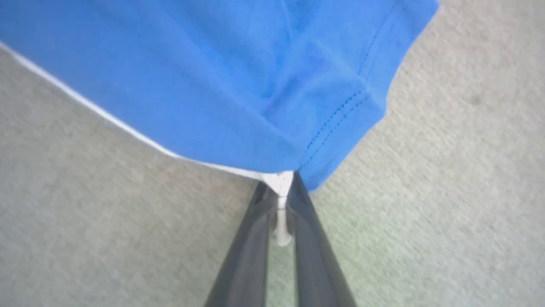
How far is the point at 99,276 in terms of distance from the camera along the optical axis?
0.092m

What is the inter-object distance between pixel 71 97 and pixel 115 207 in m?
0.051

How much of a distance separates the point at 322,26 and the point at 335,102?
0.037 meters

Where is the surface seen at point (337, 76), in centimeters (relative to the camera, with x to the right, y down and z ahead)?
(2.9, -3.5, 9.6)

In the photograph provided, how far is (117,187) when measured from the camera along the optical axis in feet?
0.302

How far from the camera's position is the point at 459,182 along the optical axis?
0.112 meters

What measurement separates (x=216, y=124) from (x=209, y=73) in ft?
0.075

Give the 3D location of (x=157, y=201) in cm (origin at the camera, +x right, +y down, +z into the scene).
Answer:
(-5.2, 2.2, 9.4)

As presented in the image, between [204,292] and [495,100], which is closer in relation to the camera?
[204,292]

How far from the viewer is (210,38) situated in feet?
0.303

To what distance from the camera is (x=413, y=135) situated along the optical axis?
0.110 metres

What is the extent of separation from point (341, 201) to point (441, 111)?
0.076 meters

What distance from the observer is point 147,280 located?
9.4cm

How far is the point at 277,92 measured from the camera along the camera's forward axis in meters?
0.097

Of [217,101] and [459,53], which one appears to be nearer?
[217,101]

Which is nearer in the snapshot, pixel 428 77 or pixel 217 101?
pixel 217 101

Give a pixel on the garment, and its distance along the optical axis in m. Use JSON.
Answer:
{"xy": [239, 85], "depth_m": 0.096}

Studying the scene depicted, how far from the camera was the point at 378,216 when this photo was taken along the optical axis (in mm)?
104
